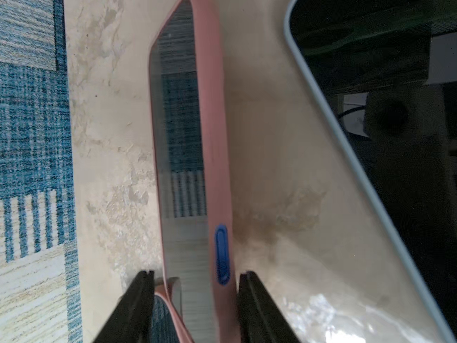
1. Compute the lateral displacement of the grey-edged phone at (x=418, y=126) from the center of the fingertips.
From here, 2.6 inches to the right.
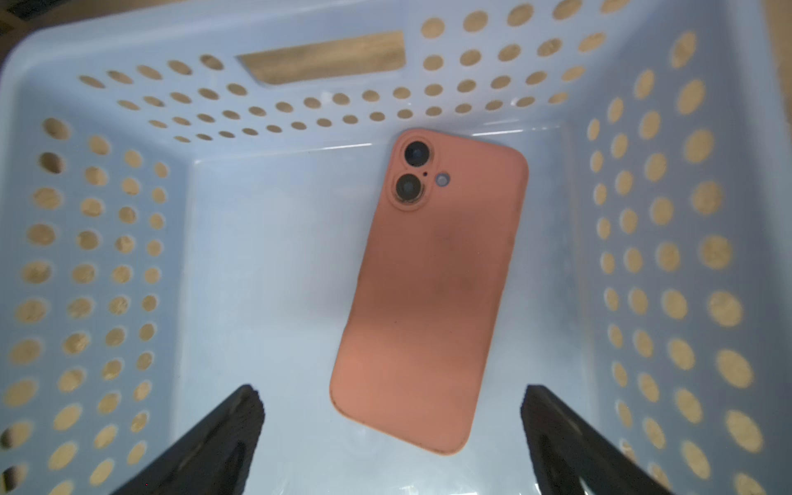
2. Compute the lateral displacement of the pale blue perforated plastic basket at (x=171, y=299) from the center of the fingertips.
From here, 5.3 inches to the left.
